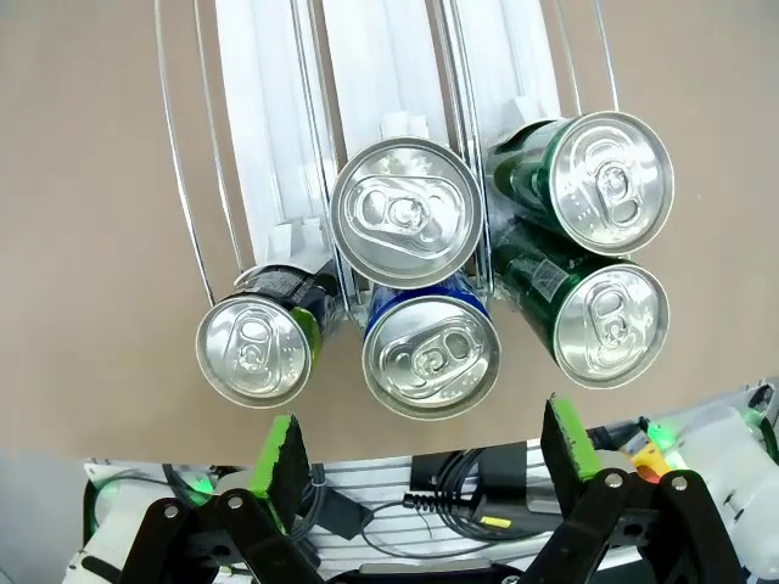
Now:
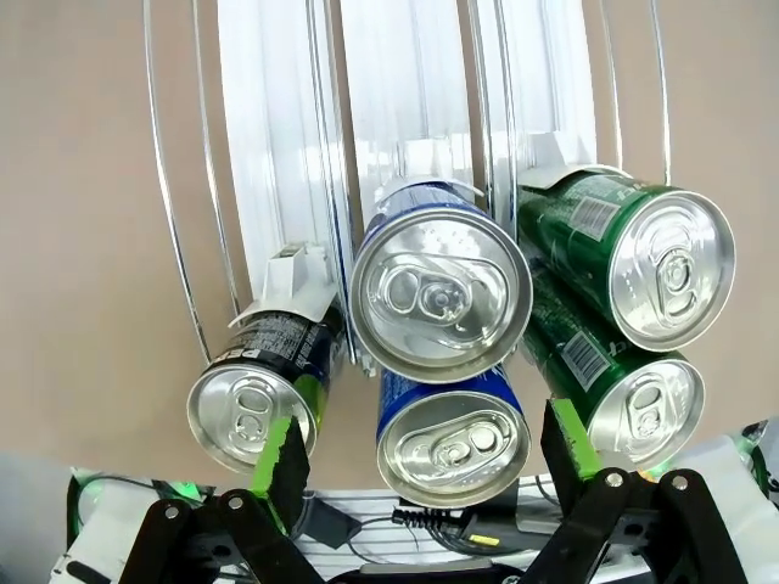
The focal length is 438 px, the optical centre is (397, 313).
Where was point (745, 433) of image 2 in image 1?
[751, 404]
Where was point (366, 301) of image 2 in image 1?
[345, 221]
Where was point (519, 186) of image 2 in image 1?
[489, 148]
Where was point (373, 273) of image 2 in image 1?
[348, 197]
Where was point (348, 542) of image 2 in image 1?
[362, 532]
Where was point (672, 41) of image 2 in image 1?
[626, 15]
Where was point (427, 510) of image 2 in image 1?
[437, 491]
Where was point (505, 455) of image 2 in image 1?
[480, 364]
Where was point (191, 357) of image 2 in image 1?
hidden
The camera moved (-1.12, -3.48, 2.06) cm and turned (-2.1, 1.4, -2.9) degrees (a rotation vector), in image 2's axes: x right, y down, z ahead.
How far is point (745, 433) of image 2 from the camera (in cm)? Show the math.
Same point in image 1: (751, 404)
Lens distortion: too large to triangulate
Depth ≈ 49.0 cm
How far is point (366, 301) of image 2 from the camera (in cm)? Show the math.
Same point in image 1: (345, 221)
Lens distortion: small
Without the rotation = (345, 221) rotated by (2.1, -1.4, 2.9) degrees = (339, 201)
Shift in y = 201 − 301 = -100 px
Pixels from centre = 201 − 313 = -112 px
Depth = (focal length × move down − pixels from centre × move ahead) / shift = (438 × (-3.48) − (-112) × 2.06) / (-100) = (-1524.24 − (-230.72)) / (-100) = -1293.52 / (-100) = 12.9 cm
